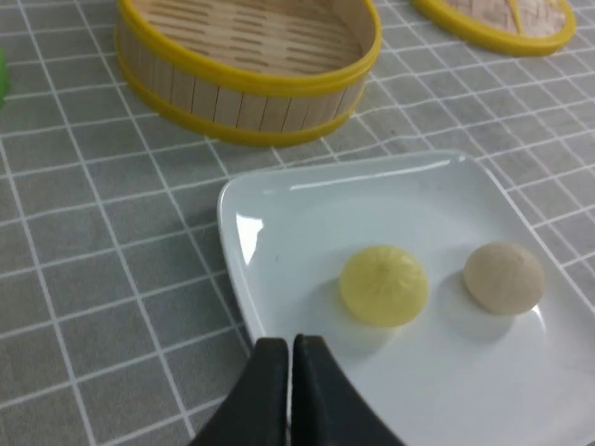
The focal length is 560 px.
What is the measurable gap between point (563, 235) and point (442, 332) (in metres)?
0.18

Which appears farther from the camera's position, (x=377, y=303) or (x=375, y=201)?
(x=375, y=201)

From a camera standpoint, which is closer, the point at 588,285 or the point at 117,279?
the point at 117,279

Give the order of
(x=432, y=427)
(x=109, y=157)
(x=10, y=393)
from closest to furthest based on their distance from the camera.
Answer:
(x=10, y=393) < (x=432, y=427) < (x=109, y=157)

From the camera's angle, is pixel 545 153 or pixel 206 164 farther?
pixel 545 153

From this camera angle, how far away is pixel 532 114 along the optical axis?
2.000ft

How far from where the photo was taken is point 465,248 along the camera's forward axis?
0.44m

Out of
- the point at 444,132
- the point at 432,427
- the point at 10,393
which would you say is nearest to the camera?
the point at 10,393

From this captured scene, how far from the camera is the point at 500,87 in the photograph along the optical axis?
632mm

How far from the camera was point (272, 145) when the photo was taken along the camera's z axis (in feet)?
1.50

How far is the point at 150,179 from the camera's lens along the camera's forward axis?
1.336 feet

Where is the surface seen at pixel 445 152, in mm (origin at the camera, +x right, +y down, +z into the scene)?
(132, -63, 509)

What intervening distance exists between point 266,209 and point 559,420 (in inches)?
9.27

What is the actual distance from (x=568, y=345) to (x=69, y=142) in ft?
1.28

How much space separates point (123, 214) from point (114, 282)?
57mm

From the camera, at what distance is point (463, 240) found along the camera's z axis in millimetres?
449

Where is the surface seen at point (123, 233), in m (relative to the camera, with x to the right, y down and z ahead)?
(-0.117, 0.007, 0.369)

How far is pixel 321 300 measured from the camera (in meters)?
0.37

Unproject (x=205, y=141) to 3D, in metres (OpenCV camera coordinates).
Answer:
(-0.074, -0.065, 0.446)

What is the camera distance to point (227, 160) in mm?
440

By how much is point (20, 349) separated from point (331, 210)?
0.23m

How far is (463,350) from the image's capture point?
1.242 ft

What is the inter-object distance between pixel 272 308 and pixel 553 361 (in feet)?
0.65
